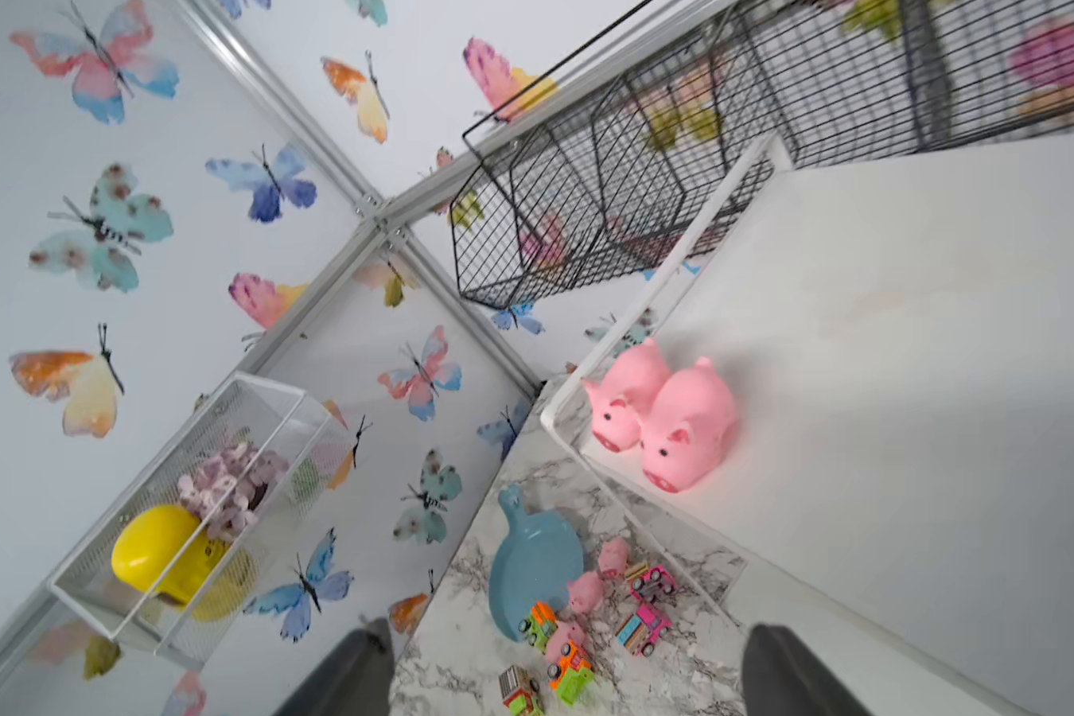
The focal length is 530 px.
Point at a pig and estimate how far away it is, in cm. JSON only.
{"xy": [694, 416], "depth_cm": 20.0}
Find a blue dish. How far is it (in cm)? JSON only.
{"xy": [540, 558], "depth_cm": 70.5}
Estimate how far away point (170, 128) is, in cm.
68.5
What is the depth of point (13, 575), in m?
0.564
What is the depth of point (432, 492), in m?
0.906
